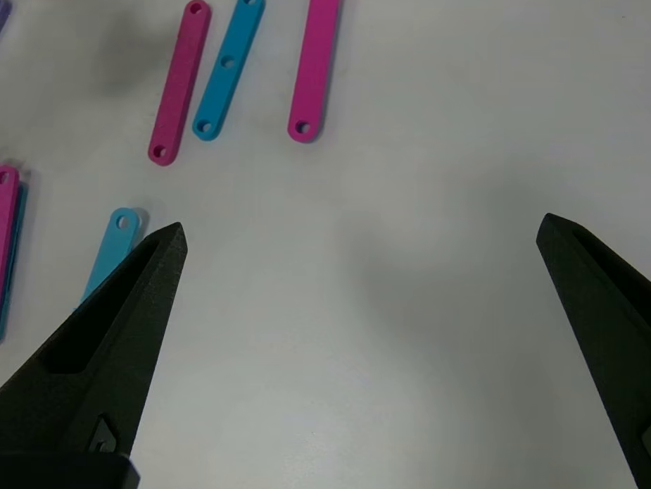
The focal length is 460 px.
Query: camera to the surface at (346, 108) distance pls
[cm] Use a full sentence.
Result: The distance from the camera to the surface at (346, 108) is 30.8cm.
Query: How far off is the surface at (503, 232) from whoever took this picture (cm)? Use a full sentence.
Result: From the viewpoint of this photo, the surface at (503, 232) is 27.4cm away.
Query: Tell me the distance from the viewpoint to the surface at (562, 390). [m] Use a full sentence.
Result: The surface at (562, 390) appears at a camera distance of 0.250m.
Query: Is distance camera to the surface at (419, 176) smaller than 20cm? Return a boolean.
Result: False
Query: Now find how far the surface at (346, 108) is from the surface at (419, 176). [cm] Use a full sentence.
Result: As the crow flies, the surface at (419, 176) to the surface at (346, 108) is 6.9cm.
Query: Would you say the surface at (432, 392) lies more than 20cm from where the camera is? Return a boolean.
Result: True
